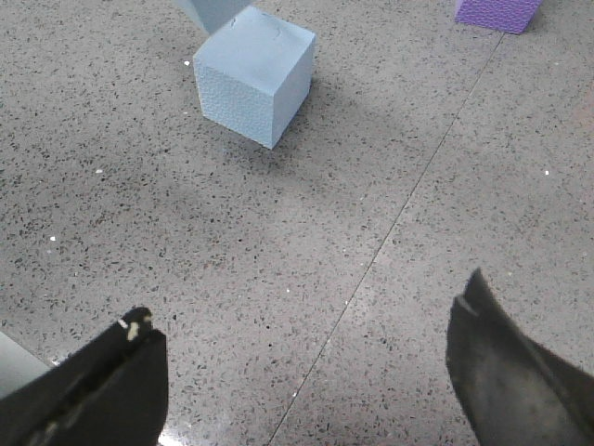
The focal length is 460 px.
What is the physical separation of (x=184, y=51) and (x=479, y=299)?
1.082 ft

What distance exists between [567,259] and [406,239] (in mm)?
110

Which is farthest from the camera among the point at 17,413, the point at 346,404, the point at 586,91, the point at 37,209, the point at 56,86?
the point at 586,91

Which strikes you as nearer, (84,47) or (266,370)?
(266,370)

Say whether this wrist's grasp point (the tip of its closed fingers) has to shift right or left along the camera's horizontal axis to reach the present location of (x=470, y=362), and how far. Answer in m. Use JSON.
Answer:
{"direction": "right", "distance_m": 0.036}

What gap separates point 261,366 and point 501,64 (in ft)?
1.027

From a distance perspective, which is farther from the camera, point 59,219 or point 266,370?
point 59,219

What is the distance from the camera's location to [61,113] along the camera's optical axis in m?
0.336

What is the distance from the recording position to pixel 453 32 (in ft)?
1.318

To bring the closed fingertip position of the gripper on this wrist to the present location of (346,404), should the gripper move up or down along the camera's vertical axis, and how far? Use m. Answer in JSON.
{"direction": "down", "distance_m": 0.077}

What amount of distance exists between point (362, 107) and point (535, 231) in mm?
154

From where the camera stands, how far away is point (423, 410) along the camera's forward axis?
263 mm

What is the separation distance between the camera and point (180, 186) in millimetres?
316

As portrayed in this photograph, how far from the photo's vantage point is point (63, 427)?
0.071 meters

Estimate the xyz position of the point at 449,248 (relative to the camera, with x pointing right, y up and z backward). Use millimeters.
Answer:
(105, -24, -309)

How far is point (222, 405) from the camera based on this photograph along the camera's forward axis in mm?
257

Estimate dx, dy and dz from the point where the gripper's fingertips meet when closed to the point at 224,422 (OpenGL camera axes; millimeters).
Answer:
(-41, -83, -137)

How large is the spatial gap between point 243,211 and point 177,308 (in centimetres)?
7.7

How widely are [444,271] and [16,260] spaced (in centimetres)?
27.1

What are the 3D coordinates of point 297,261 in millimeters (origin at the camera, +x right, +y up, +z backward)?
(2, -32, -298)

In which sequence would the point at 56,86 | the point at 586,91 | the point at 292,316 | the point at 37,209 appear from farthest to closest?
1. the point at 586,91
2. the point at 56,86
3. the point at 37,209
4. the point at 292,316

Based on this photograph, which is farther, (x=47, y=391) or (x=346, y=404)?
(x=346, y=404)

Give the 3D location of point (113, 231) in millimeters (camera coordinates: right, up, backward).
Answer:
(-117, -13, -298)

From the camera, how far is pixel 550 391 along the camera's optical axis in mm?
73

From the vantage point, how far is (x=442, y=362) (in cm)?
27.6

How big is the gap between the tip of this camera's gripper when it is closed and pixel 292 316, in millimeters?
168

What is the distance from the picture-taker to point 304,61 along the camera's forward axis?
12.21 inches
